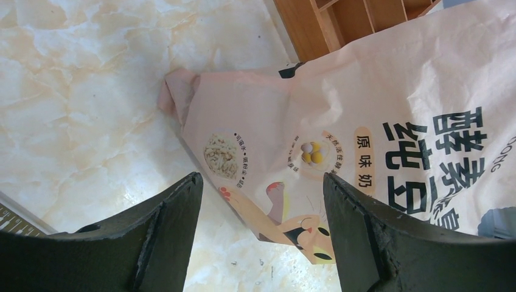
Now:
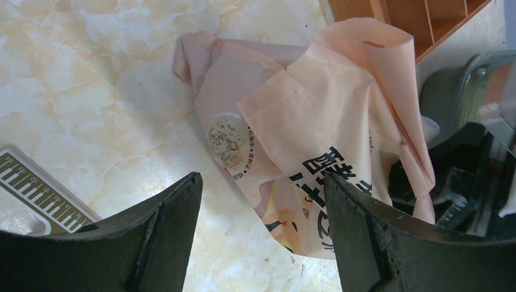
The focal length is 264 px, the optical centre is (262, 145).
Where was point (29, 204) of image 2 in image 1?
out of view
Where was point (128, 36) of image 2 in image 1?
[78, 50]
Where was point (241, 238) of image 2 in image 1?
[207, 243]
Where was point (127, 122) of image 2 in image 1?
[81, 133]
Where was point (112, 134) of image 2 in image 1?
[66, 145]
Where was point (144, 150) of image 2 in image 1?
[100, 160]
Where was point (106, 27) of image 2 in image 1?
[55, 41]
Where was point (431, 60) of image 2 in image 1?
hidden
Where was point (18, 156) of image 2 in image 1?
out of view
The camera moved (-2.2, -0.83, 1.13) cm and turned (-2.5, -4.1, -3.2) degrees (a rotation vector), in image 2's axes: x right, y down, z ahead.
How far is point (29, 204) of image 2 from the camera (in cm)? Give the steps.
In image 1: out of view, so can't triangulate
Estimated depth ~ 17.1 cm
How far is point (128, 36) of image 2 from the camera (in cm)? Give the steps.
In image 1: (78, 50)
Lens distortion: small
Without the rotation = (78, 50) rotated by (2.5, 4.1, 3.2) degrees = (108, 32)
Disparity in x = 108 - 128 = -20 px
Pixels from centre = 108 - 262 = -154 px
Depth = (focal length * move right - pixels from centre * move ahead) / disparity = (264 * (-2.2) - (-154) * 1.13) / (-20) = (-580.8 - (-174.02)) / (-20) = -406.78 / (-20) = 20.3 cm
